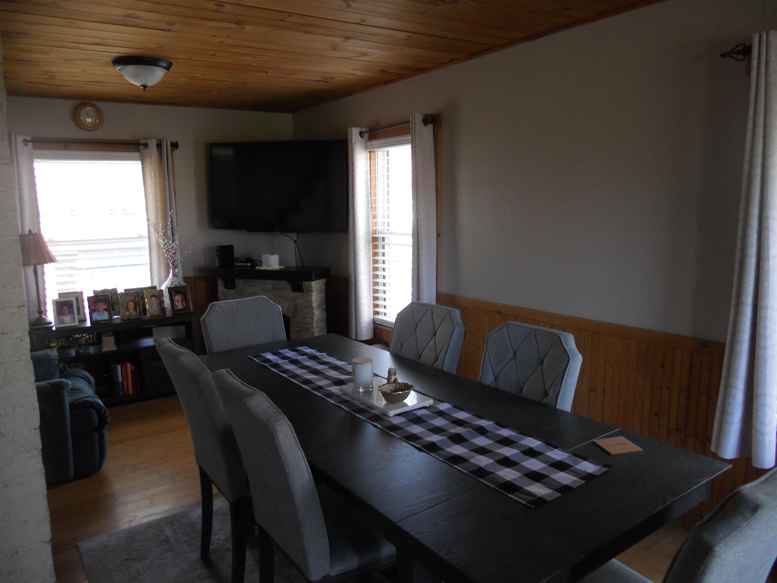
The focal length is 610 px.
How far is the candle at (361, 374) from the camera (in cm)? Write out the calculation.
Edge pixels: (361, 357), (364, 391)
Actual size ≈ 13.2 cm
Apparent size = sqrt((364 - 361)^2 + (391 - 357)^2) = 34 px
Distance from the camera = focal length * actual size / apparent size = 610 * 13.2 / 34 = 236.8 cm
